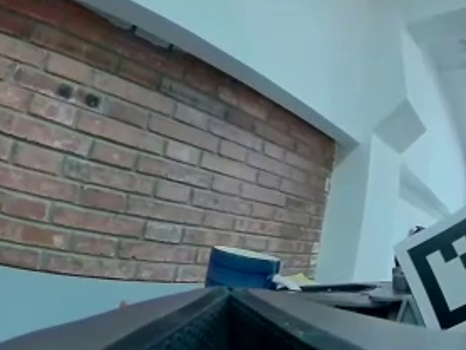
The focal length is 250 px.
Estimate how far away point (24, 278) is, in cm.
44.7
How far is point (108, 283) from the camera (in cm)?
57.5
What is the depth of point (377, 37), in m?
1.092
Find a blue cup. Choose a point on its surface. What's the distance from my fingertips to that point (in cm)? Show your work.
Where the fingertips would meet: pixel (238, 285), depth ≈ 11.0 cm
Blue cup: pixel (243, 267), depth ≈ 21.8 cm
Ahead = object depth - fingertip depth = 21.8 - 11.0 = 10.8 cm
Right of the fingertips ≈ 1.2 cm
Down from the fingertips ≈ 3.4 cm
Straight-line distance = sqrt(ahead^2 + right^2 + down^2) = sqrt(10.8^2 + 1.2^2 + 3.4^2) = 11.4 cm
